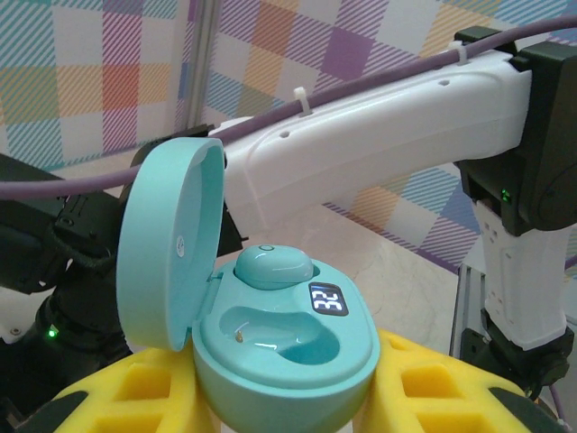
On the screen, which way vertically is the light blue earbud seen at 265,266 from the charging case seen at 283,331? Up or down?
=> up
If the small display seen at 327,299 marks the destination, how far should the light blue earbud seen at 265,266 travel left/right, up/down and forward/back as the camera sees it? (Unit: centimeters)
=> right: 1.4, down: 0.7 and back: 0.5
